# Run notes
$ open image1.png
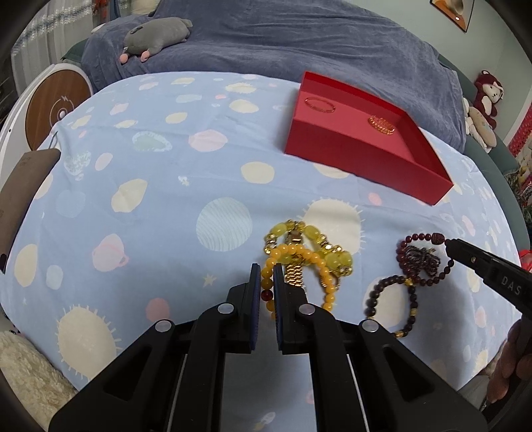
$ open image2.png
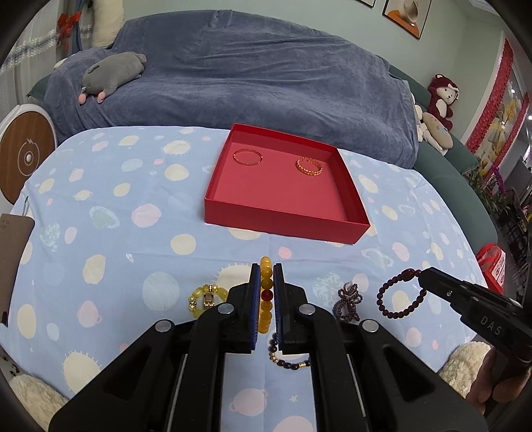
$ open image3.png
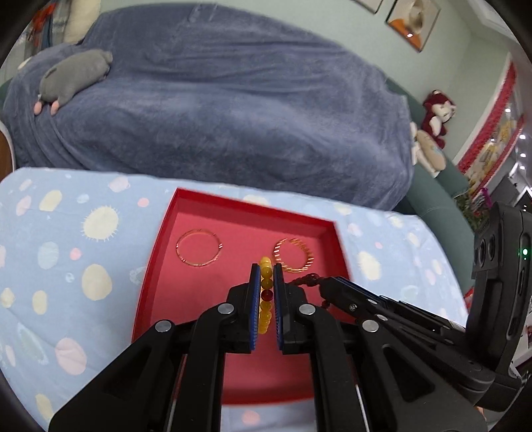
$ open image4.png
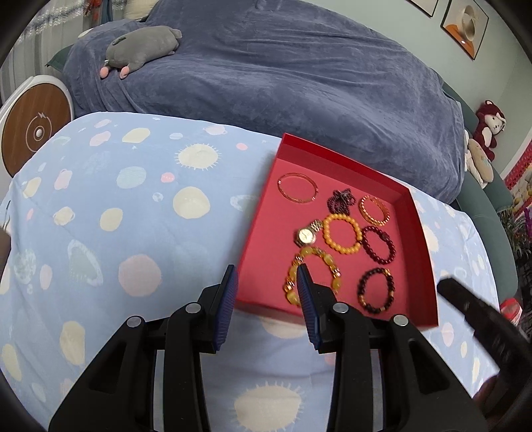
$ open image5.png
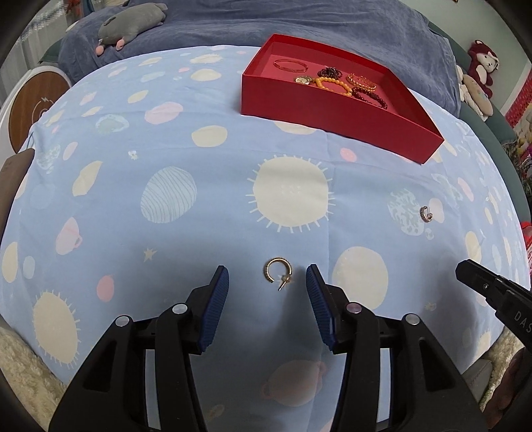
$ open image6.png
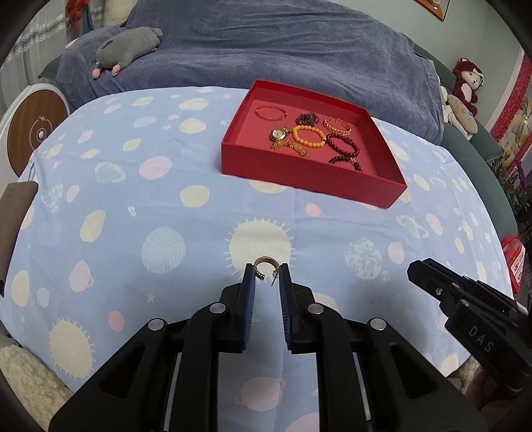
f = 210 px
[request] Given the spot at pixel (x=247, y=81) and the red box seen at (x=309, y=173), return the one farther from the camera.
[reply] spot at pixel (x=247, y=81)
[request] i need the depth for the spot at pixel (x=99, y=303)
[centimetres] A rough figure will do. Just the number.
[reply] 13
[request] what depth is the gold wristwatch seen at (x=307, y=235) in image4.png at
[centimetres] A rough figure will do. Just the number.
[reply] 23
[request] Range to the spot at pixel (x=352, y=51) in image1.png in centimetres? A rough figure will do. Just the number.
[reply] 81
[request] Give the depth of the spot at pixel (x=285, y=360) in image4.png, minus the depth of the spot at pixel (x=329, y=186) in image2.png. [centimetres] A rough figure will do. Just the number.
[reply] -25
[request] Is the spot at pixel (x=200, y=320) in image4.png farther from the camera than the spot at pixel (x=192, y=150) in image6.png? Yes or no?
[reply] no
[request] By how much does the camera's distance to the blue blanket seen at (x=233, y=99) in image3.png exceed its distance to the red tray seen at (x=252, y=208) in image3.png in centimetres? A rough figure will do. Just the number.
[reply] 46
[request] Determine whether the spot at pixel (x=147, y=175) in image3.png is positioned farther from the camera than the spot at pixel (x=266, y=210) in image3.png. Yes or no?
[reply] yes
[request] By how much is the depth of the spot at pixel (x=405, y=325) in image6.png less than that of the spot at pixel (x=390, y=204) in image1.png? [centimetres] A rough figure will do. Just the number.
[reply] 5
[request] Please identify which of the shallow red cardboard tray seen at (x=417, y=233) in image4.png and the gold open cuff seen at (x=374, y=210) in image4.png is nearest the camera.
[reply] shallow red cardboard tray
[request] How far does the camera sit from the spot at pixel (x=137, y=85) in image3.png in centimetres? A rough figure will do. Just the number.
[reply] 65
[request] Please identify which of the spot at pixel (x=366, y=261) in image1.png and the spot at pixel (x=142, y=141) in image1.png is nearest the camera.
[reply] spot at pixel (x=366, y=261) in image1.png
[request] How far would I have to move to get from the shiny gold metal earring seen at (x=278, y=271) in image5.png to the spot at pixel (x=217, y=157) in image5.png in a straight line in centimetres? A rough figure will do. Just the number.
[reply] 10
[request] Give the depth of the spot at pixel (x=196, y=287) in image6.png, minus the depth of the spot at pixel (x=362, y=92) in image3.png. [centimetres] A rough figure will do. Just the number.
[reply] -87
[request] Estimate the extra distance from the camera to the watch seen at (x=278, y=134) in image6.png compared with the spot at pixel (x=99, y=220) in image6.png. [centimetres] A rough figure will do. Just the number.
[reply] 12
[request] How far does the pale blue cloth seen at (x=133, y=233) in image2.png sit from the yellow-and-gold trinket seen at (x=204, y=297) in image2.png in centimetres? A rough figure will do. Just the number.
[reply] 14
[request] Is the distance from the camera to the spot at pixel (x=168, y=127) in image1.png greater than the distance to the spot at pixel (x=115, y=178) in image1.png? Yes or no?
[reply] yes
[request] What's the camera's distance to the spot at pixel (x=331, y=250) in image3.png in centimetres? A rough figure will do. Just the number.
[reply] 30
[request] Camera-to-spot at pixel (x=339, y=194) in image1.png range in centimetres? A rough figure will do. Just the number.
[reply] 21
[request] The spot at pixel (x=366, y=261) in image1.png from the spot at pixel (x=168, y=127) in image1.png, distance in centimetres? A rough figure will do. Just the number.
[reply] 28
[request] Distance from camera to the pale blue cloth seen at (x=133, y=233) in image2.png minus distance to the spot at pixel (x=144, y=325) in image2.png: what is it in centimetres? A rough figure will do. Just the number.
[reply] 7
